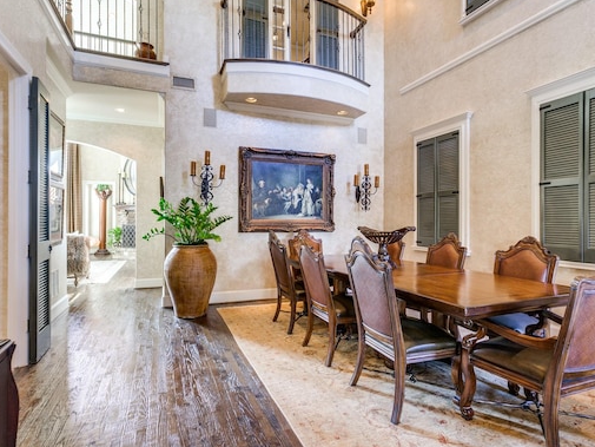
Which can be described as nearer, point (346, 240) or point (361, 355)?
point (361, 355)

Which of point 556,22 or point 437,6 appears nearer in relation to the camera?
point 556,22

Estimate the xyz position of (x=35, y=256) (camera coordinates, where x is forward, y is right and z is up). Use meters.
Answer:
(2.73, -2.14, -0.27)

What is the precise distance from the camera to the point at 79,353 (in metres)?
2.98

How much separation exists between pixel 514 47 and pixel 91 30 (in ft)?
20.5

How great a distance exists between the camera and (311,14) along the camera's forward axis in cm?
522

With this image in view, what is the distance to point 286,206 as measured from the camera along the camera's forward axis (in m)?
5.25

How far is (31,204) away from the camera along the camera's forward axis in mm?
2711

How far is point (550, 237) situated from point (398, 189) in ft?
7.90

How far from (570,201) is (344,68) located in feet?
12.6

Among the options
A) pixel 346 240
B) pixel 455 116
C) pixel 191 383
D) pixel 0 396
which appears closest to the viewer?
pixel 0 396

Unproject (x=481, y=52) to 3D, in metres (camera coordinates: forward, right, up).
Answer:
(4.16, 2.27, 2.11)

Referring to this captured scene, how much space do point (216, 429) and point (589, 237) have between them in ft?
11.7

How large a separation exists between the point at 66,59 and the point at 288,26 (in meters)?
2.98

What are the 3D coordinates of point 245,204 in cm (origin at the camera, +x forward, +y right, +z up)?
(496, -77, 28)

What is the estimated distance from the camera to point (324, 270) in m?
2.67

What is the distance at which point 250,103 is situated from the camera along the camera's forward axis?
15.9 ft

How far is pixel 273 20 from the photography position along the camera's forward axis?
215 inches

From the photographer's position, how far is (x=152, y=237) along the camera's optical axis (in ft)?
19.7

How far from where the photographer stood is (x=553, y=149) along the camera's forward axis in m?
3.43

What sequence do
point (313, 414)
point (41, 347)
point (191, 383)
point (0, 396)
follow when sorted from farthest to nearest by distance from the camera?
point (41, 347), point (191, 383), point (313, 414), point (0, 396)

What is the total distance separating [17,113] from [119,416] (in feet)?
7.89

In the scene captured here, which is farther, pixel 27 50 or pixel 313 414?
pixel 27 50
